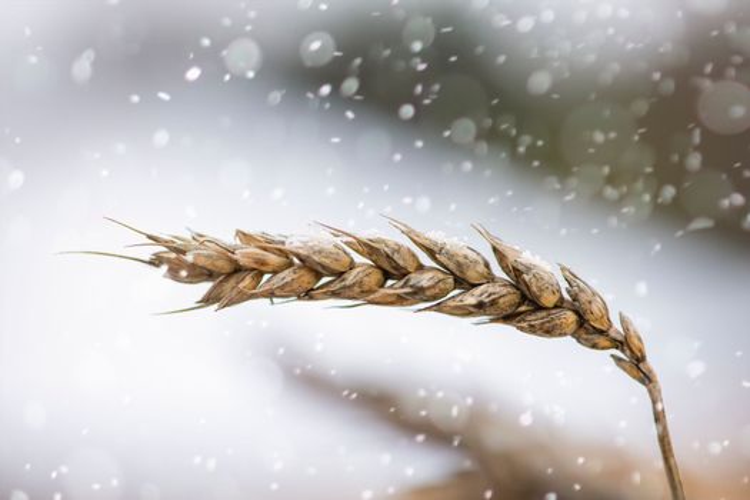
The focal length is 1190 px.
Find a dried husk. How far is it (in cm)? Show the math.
Location: (450, 256)
Edge pixels: (389, 219), (492, 279)
Span in pixels = √((492 - 389)² + (279 - 219)²) = 119 px
Physical span ≈ 1.4 cm
Distance = focal length · physical span / span in pixels = 1190 · 1.4 / 119 = 14.0 cm
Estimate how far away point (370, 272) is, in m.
0.139
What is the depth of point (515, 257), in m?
0.142
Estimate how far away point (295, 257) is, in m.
0.138
